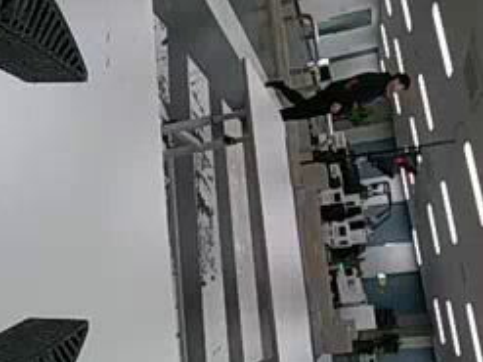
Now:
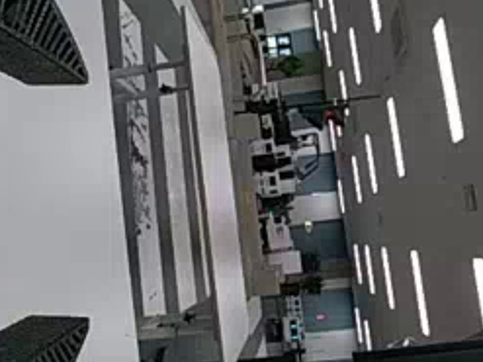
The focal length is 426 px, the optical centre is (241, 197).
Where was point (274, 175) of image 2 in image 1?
[344, 225]
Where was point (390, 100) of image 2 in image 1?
[466, 145]
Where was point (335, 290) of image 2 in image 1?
[414, 350]
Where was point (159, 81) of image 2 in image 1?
[224, 132]
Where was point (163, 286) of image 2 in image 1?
[227, 342]
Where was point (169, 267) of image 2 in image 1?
[234, 320]
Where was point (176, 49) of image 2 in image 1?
[241, 100]
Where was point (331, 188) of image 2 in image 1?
[405, 239]
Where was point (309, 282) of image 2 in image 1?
[385, 340]
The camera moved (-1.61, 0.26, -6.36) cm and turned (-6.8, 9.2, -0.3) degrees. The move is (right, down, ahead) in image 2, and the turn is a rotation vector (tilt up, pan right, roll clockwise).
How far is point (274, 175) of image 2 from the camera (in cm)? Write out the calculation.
In image 1: (344, 225)
Lens distortion: small
Corrected for the turn = (344, 225) rotated by (6.8, -9.2, 0.3) degrees = (274, 175)
Disparity in x = 274 - 274 = 0 px, too small to triangulate
Depth ≈ 962.9 cm
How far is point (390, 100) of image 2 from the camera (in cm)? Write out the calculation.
In image 1: (466, 145)
Lens distortion: small
Corrected for the turn = (466, 145) rotated by (6.8, -9.2, 0.3) degrees = (389, 99)
Disparity in x = 389 - 390 = -1 px, too small to triangulate
Depth ≈ 673.0 cm
